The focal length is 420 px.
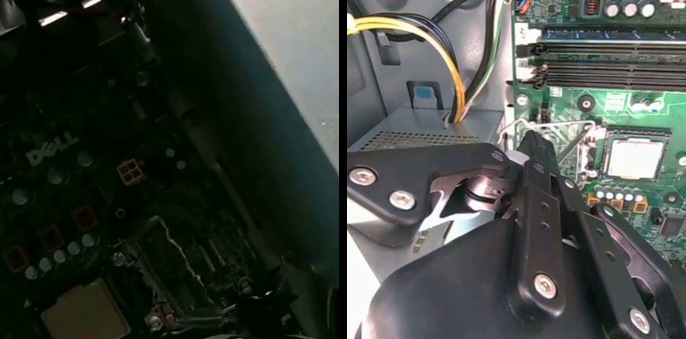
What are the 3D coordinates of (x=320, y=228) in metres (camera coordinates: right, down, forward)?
(0.040, 0.016, 0.106)

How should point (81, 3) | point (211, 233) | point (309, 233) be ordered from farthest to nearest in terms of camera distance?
1. point (211, 233)
2. point (81, 3)
3. point (309, 233)

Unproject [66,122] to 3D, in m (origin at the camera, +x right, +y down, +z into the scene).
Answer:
(-0.052, -0.024, 0.223)

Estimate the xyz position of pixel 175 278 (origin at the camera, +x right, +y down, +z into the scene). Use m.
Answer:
(0.003, 0.054, 0.211)

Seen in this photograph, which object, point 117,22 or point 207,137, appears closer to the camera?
point 117,22

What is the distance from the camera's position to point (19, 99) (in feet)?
0.738

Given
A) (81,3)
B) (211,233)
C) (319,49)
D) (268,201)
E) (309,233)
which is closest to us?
(319,49)

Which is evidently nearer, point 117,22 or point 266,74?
point 266,74

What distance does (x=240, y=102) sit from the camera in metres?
0.116

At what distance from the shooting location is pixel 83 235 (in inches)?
8.46

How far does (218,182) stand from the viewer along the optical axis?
21.6 cm

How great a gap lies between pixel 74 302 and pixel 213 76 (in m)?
0.132

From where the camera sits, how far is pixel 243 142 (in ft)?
0.475

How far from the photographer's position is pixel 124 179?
20.7cm

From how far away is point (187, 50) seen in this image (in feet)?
0.491

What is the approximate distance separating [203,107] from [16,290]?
0.415 feet

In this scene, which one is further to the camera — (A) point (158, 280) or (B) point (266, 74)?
(A) point (158, 280)

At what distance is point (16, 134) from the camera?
223 millimetres

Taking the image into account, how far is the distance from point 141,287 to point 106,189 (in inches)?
2.02

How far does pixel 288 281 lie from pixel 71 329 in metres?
0.110

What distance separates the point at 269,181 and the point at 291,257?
60 mm

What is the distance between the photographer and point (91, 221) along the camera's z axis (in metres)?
0.211

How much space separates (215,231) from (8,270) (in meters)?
0.102
